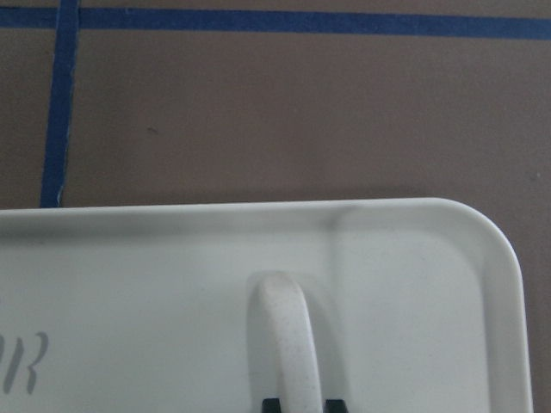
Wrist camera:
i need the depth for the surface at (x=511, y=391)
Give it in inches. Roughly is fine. 6 in
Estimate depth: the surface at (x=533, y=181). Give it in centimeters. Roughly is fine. 17 cm
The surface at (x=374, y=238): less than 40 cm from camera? Yes
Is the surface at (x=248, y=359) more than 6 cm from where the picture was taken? Yes
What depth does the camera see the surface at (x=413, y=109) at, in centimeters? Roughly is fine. 17 cm
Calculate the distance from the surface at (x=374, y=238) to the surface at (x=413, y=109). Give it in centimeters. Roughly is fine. 6 cm
